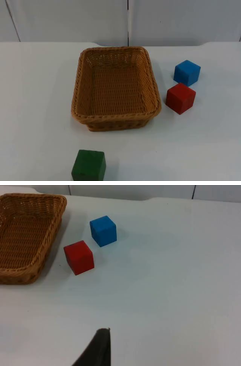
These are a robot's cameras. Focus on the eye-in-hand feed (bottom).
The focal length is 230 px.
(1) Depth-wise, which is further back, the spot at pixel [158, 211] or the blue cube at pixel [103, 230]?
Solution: The spot at pixel [158, 211]
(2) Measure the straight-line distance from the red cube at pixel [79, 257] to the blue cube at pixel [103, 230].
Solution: 4.1 in
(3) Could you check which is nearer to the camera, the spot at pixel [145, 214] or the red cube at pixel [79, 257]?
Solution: The red cube at pixel [79, 257]
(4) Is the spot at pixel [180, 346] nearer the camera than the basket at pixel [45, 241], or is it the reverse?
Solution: The spot at pixel [180, 346]
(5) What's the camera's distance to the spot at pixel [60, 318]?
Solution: 17.6 in
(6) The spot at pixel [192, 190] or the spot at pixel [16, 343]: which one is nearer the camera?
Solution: The spot at pixel [16, 343]
